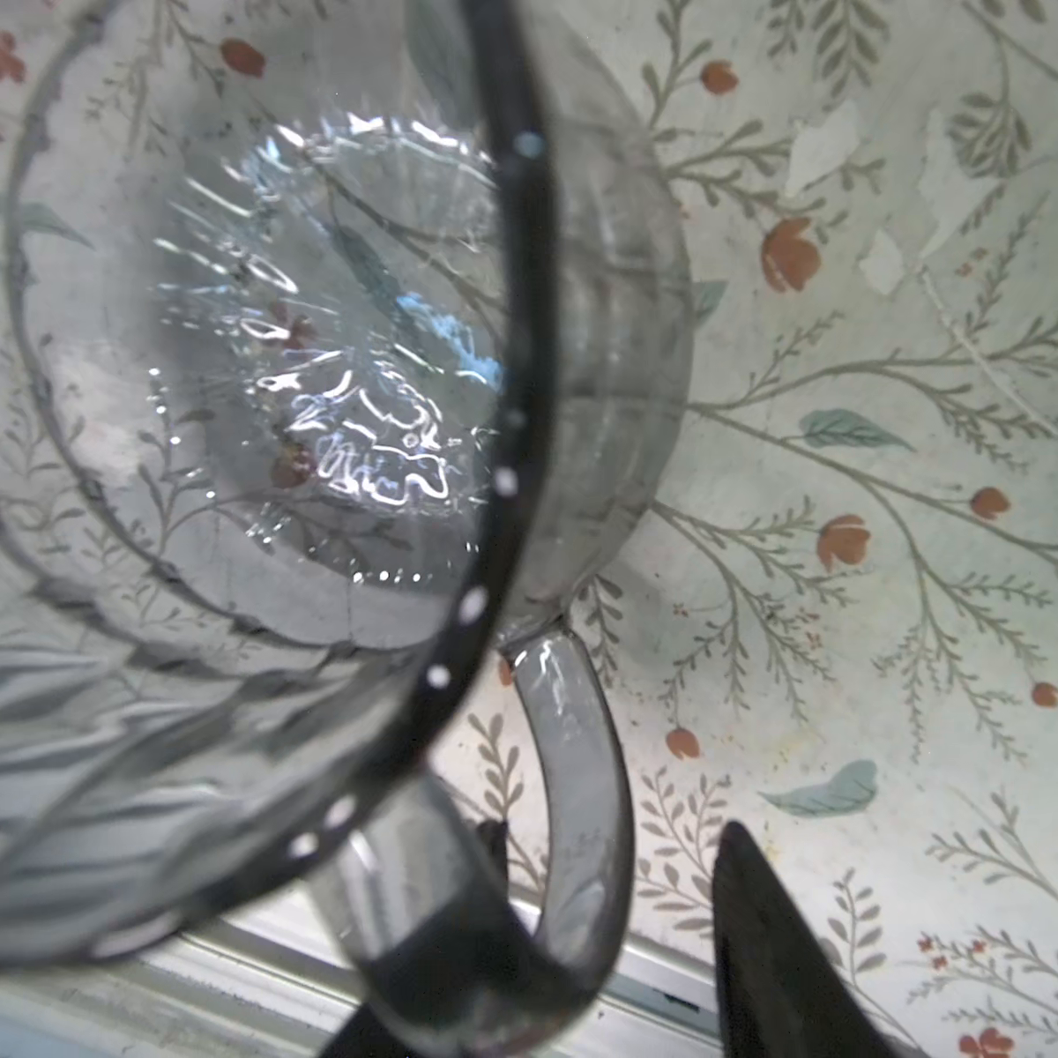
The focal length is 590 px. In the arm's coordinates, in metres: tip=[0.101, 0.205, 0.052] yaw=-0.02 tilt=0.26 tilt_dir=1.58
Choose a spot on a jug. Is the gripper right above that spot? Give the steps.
Jug: pixel (247, 314)
Spot straight below the gripper: (608, 703)
Error right in the image ≈ -0.072 m
Error up in the image ≈ 0.081 m
Image right, in the arm's axes = (cos(yaw), sin(yaw)) = (cos(-0.02), sin(-0.02)) = (1.000, -0.020)
Image up, in the arm's axes = (-sin(yaw), cos(yaw)) = (0.020, 1.000)
Move = error right * image right + error up * image up = -0.072 * (1.000, -0.020) + 0.081 * (0.020, 1.000) = (-0.070, 0.082) m
Target = tip + move = (0.101, 0.205) + (-0.070, 0.082) = (0.031, 0.287) m
Length of the move = sqrt((-0.070)^2 + 0.082^2) = 0.108 m
Lined up (within 0.02 m)? 0.108 >= 0.02, so no
